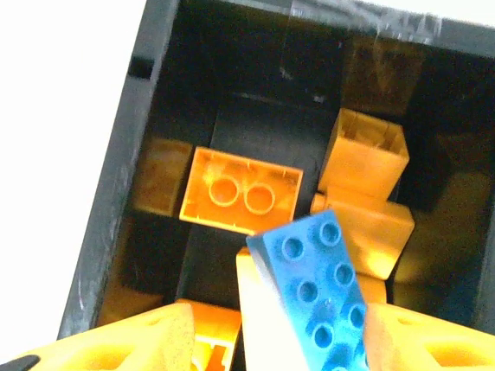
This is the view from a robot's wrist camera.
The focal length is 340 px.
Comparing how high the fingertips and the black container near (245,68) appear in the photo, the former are lower.
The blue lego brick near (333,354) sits 3.8 cm from the gripper's fingertips.
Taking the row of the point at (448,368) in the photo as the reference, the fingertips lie above it.
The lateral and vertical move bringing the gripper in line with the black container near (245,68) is 1.5 cm left and 5.6 cm up.
